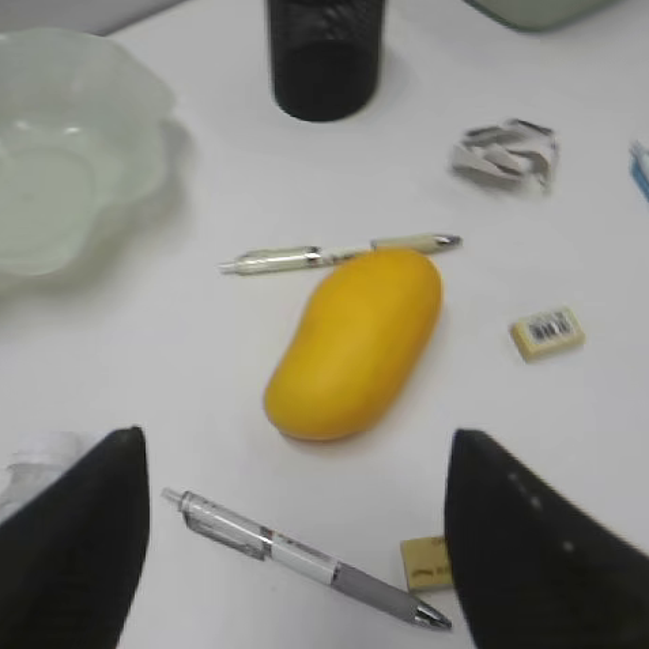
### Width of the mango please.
64 millimeters

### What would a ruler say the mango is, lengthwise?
111 millimeters

